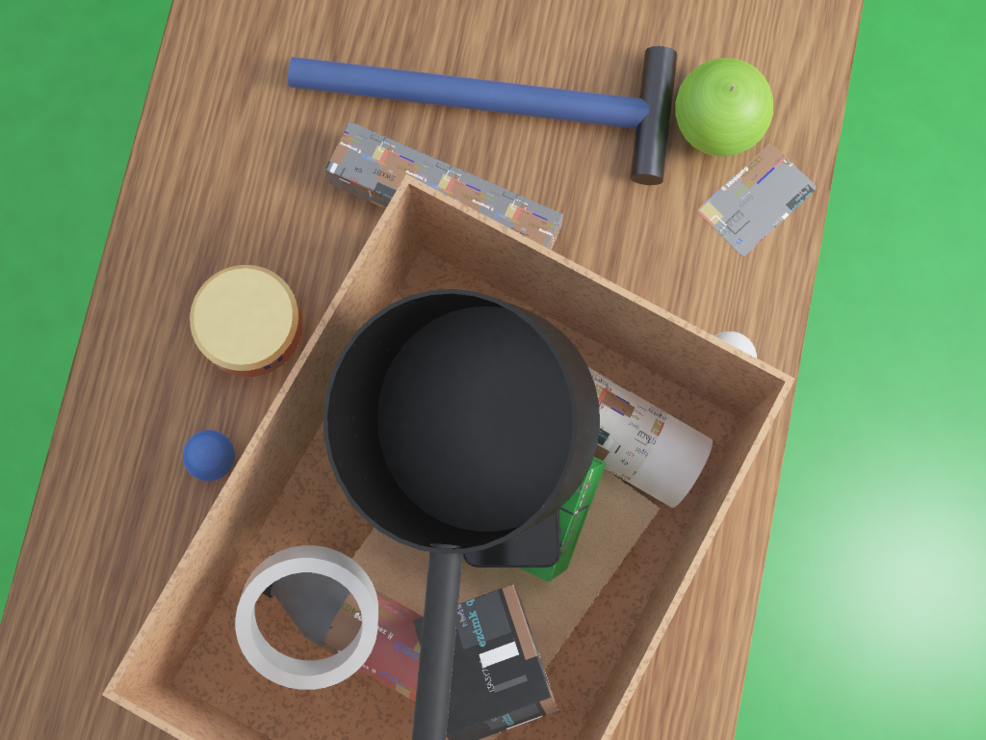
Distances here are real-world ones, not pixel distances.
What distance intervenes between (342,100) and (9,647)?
1.671ft

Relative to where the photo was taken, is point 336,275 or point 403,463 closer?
point 403,463

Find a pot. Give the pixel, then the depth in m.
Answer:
(456,443), 0.975 m

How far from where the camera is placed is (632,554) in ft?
3.506

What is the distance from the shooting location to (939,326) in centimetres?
199.4

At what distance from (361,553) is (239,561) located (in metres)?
0.098

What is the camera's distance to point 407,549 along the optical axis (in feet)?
3.411

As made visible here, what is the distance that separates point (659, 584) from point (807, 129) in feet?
1.298

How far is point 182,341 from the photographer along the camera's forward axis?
1.105 m

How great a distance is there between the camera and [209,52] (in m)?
1.151

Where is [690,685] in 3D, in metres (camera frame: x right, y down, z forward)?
(0.151, 0.241, 1.053)

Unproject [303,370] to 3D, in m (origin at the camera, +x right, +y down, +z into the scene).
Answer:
(-0.129, 0.000, 0.937)

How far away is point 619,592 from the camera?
106.3 cm

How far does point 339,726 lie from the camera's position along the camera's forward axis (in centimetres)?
104.5

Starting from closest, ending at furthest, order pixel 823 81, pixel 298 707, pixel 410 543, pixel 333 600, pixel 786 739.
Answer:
1. pixel 410 543
2. pixel 333 600
3. pixel 298 707
4. pixel 823 81
5. pixel 786 739

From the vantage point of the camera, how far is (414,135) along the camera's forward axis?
113.6cm

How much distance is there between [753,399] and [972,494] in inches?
41.99

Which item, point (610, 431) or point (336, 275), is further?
point (336, 275)

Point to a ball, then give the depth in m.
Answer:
(208, 455), 1.048 m
